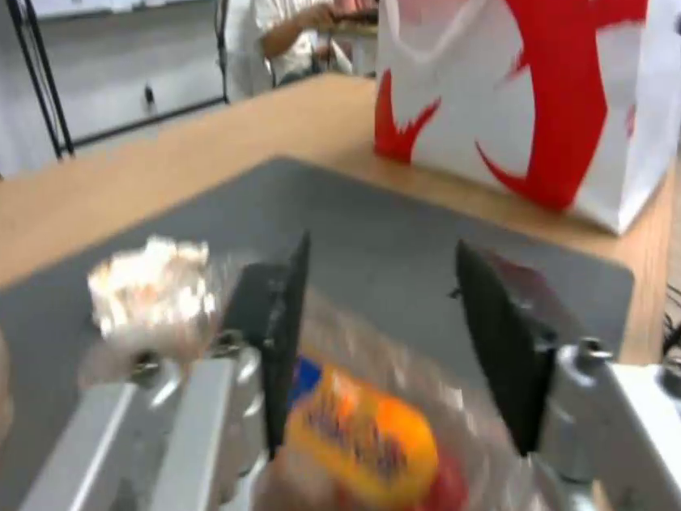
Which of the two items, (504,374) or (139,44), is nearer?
(504,374)

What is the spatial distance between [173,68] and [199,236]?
2.96m

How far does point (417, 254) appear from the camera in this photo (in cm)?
31.7

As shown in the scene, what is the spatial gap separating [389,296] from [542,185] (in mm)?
180

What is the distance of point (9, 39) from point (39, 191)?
2344 millimetres

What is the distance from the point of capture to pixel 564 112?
31.1cm

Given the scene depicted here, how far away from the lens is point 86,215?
0.40 meters

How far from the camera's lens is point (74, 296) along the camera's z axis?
0.29 m

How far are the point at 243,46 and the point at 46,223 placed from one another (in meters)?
1.90

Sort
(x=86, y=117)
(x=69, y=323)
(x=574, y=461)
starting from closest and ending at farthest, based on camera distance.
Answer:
(x=574, y=461)
(x=69, y=323)
(x=86, y=117)

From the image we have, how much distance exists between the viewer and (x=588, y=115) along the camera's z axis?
303 millimetres

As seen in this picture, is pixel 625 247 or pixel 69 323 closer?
pixel 69 323

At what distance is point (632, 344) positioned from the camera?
237 mm

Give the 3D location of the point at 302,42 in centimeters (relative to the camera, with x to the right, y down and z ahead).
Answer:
(-17.8, -75.7, 188.4)

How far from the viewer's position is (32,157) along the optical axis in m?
2.33

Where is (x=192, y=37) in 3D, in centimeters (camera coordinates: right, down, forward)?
(-109.7, -121.3, 296.4)

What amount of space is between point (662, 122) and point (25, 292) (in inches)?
21.16

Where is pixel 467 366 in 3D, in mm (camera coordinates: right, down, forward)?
(75, 49, 227)

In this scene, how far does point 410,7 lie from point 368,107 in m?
0.32

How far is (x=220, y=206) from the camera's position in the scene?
1.300ft

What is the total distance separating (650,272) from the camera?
11.57 inches

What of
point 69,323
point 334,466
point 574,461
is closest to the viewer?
point 574,461
